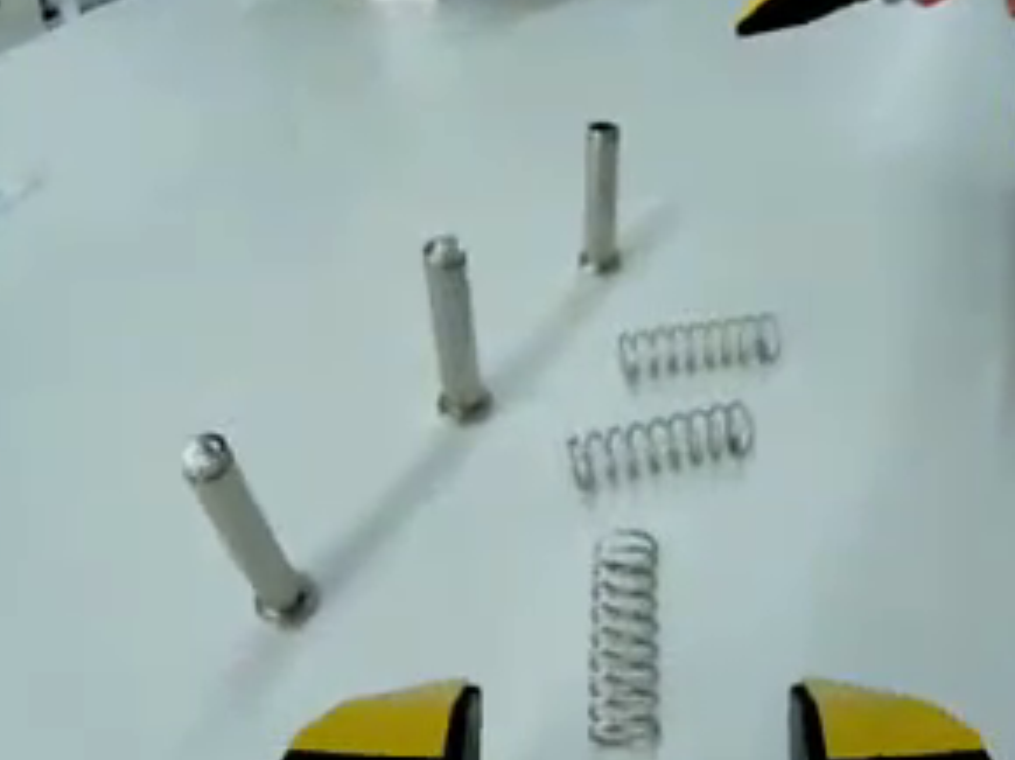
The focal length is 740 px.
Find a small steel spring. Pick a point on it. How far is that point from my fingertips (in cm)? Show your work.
Where the fingertips would meet: pixel (636, 721), depth ≈ 11.6 cm
Small steel spring: pixel (722, 341), depth ≈ 25.5 cm
Ahead = object depth − fingertip depth = 25.5 − 11.6 = 13.9 cm
Right of the fingertips ≈ 3.4 cm
Down from the fingertips ≈ -7.0 cm
Distance = √(ahead² + right² + down²) = √(13.9² + 3.4² + (-7.0)²) = 15.9 cm
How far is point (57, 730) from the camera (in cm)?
13.4
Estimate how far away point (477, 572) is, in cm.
18.4
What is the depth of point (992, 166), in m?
0.390
